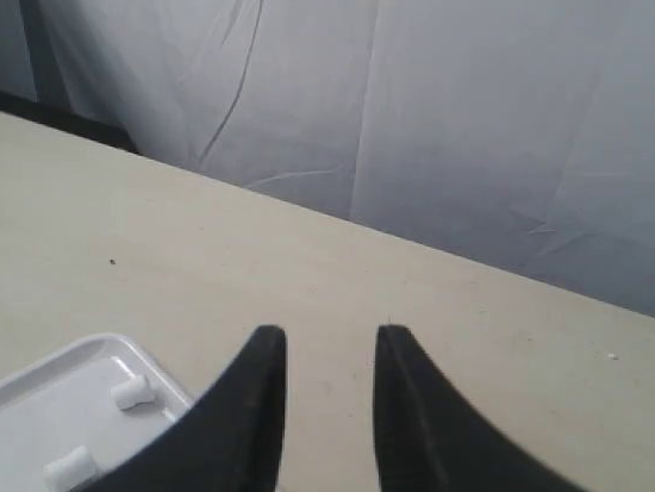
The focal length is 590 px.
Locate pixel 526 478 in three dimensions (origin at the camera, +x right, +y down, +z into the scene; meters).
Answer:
(0.023, 0.027, 0.070)

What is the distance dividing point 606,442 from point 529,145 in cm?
32.7

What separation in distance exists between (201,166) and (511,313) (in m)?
0.517

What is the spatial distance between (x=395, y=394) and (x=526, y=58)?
0.591 m

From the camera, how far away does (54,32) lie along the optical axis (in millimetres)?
1006

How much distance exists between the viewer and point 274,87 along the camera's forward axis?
760 millimetres

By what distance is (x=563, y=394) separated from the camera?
50.2cm

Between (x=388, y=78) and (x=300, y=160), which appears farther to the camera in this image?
(x=300, y=160)

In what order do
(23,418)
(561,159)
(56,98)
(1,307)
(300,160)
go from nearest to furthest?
(23,418), (1,307), (561,159), (300,160), (56,98)

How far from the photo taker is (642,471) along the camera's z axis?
17.76 inches

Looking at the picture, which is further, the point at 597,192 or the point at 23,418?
the point at 597,192

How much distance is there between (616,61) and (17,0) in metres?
1.012

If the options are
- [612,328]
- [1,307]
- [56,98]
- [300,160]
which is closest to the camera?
[1,307]

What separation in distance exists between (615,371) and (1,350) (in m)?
0.515

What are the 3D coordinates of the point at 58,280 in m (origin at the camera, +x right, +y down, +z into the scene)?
(-0.244, 0.031, 0.544)

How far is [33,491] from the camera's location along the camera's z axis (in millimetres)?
390

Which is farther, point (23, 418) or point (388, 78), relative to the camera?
point (388, 78)

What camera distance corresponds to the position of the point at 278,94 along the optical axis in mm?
763

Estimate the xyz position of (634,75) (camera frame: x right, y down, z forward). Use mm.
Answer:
(303, -168, 572)

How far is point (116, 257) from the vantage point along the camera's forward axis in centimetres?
57.5

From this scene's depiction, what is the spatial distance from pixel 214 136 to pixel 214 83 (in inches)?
3.16

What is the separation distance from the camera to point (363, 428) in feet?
1.495

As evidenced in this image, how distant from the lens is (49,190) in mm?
649
